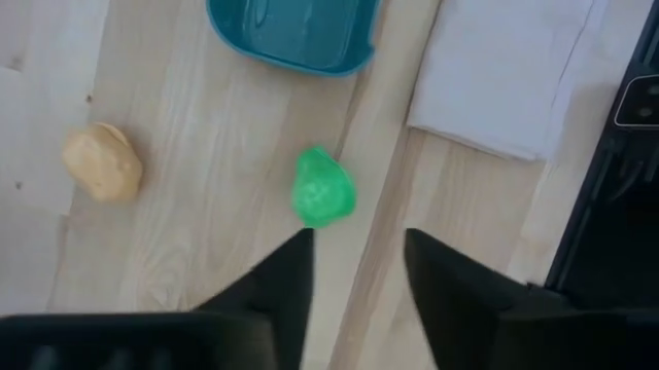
How much distance separates the camera from the green fruit seen at column 324, row 187? (in millimeters)
235
Please report the distance between the lens and the spot at pixel column 439, row 141. (in millimeters)
286
Distance of the spot at pixel column 197, row 225 from the lens? (in millimeters)
267
Out of the spot at pixel column 344, row 342 and the spot at pixel column 48, row 173, which is closer in?
spot at pixel column 48, row 173
What's the straight distance from the spot at pixel column 60, row 282 over to the green fruit seen at column 324, row 187? (in millimeters)
221
distance camera the spot at pixel column 388, row 34
(in millimeters)
268
How far is the spot at pixel column 344, row 342 from the spot at pixel column 48, row 173? (in millimeters)
274
Estimate the distance that separates the spot at pixel column 513, row 269 and the spot at pixel column 197, row 225. (in millimeters)
288
